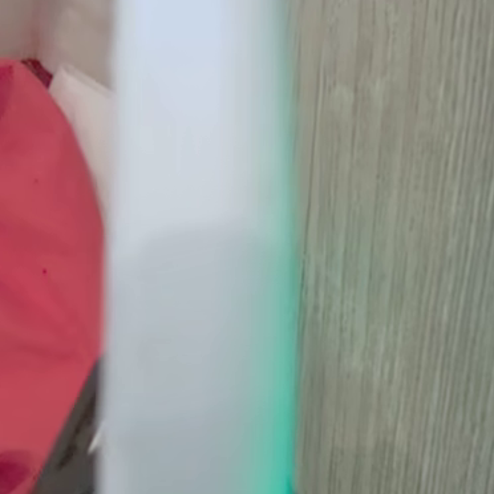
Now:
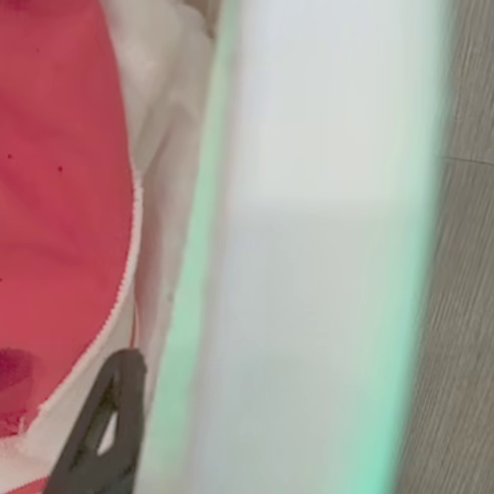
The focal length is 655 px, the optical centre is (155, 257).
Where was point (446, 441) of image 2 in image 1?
out of view
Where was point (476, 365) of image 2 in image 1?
out of view
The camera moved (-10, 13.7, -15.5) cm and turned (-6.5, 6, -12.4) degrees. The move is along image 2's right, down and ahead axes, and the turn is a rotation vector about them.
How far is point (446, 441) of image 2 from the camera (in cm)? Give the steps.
Same point in image 1: out of view, so can't triangulate
Depth ~ 43.0 cm
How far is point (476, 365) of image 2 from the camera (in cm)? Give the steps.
Same point in image 1: out of view, so can't triangulate
Depth ~ 41.5 cm
